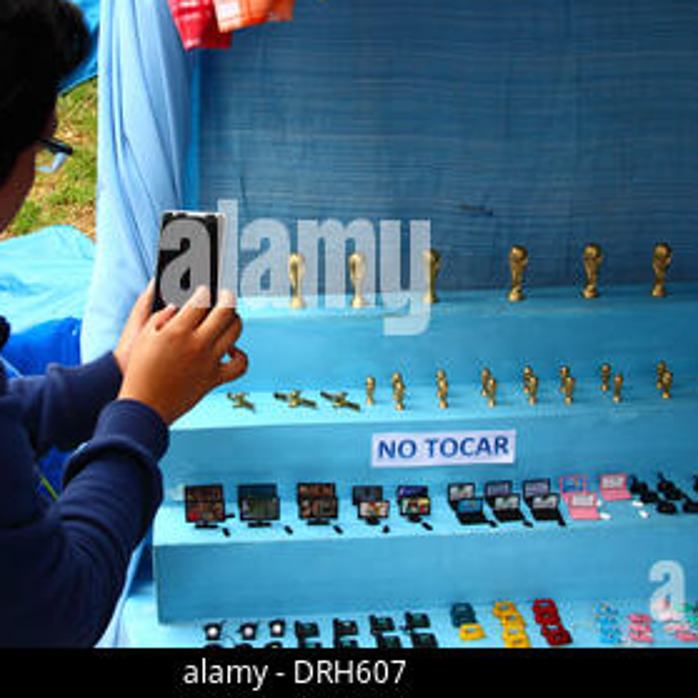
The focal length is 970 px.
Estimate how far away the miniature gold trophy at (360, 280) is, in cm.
216.2
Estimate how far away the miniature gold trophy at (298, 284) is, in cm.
214.3
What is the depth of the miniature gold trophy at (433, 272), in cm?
215.6
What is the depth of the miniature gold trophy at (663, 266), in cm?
219.5
